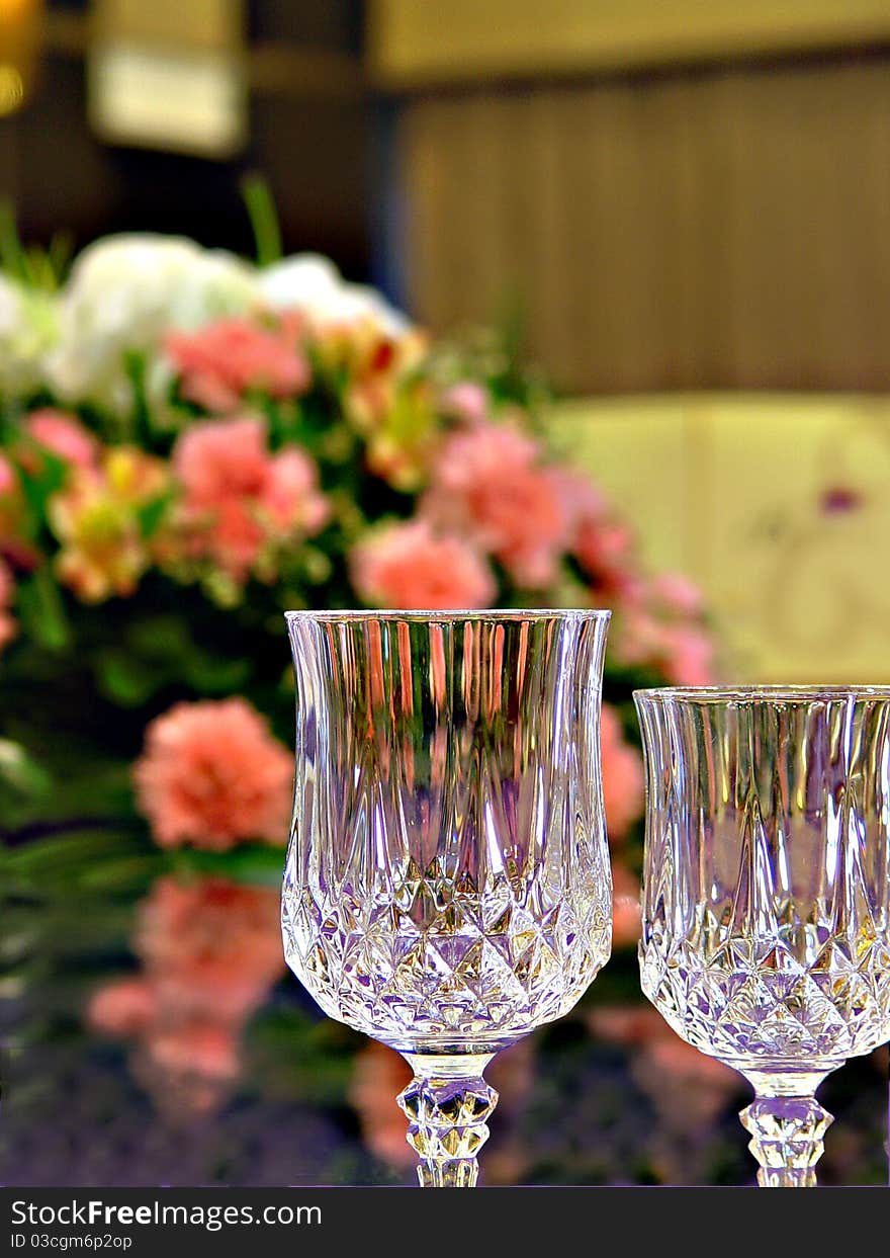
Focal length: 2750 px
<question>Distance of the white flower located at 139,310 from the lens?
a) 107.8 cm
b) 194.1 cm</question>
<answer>a) 107.8 cm</answer>
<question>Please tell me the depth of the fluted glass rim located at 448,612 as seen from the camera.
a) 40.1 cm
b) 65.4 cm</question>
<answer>b) 65.4 cm</answer>
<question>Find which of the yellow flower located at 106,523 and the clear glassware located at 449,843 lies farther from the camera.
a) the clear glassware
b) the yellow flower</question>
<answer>b) the yellow flower</answer>
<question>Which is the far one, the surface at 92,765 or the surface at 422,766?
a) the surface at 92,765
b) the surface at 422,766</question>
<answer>a) the surface at 92,765</answer>
